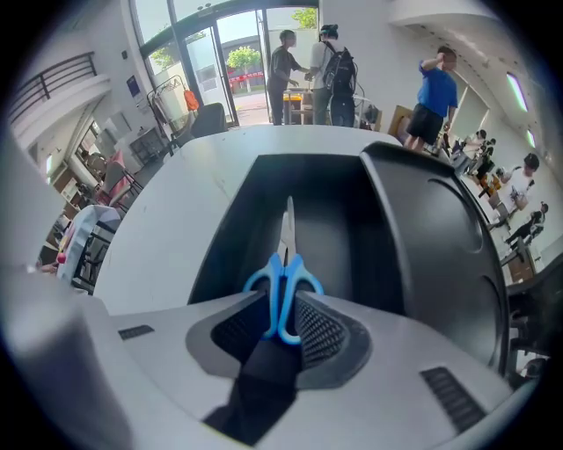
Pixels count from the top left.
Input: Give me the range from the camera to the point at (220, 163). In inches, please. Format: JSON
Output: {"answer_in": 10.7}
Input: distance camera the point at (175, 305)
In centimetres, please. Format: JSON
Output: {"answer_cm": 12.0}
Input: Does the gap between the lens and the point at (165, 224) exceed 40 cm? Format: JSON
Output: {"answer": false}
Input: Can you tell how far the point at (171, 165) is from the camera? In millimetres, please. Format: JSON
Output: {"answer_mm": 308}
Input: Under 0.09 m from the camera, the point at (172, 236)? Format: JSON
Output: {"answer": false}
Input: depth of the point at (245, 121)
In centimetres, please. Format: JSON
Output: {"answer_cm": 258.5}
